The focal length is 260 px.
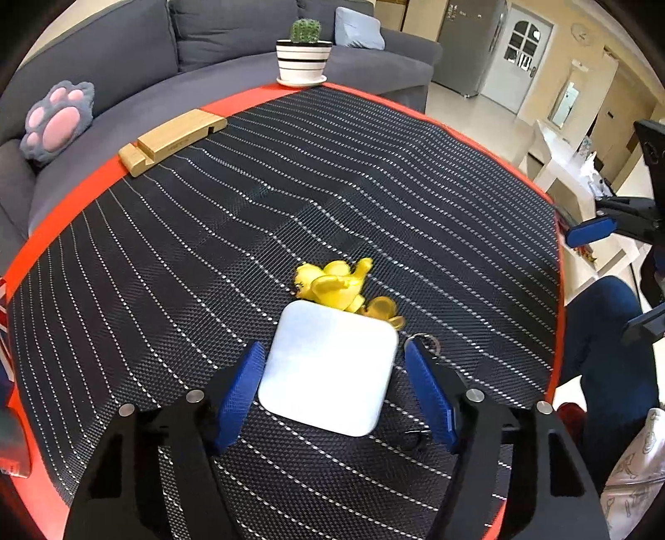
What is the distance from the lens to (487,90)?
8.540ft

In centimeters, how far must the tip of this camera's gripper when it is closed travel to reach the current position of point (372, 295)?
4.1

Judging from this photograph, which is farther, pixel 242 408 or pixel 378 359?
pixel 378 359

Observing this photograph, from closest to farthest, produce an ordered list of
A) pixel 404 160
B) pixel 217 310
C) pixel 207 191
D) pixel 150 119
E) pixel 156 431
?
pixel 156 431 < pixel 217 310 < pixel 207 191 < pixel 404 160 < pixel 150 119

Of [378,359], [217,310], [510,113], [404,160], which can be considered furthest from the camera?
[510,113]

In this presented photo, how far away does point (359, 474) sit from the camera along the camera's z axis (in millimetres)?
99

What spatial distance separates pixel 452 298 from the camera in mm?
159

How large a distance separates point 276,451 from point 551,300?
0.804ft

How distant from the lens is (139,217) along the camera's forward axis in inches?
6.46

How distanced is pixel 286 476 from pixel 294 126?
318mm

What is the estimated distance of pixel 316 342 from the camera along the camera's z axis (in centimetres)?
11.2

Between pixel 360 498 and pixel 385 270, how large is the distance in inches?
5.37

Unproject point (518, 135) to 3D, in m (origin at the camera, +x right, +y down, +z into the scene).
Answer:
(2.075, -1.649, 1.967)

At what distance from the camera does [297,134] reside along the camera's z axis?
246 mm

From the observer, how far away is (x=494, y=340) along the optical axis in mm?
145

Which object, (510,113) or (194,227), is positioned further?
(510,113)

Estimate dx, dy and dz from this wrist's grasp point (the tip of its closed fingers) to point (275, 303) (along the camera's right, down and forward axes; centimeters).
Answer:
(-3.3, -2.2, 1.1)

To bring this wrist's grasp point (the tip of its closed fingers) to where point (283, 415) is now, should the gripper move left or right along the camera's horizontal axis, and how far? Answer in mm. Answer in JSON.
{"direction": "left", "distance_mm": 23}

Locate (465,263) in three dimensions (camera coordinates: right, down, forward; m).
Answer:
(0.100, -0.013, 0.177)

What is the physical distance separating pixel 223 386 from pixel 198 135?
0.903 feet

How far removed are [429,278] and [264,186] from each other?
0.479 feet

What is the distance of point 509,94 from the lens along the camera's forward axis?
7.983ft

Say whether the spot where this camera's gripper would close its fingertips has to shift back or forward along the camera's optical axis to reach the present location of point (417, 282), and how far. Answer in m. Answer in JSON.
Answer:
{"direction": "forward", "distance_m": 0.032}

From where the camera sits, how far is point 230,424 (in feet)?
0.225

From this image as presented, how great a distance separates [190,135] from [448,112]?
7.587 feet

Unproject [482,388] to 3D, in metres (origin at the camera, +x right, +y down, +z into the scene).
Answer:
(0.090, 0.065, 0.127)

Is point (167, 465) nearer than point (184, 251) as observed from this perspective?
Yes
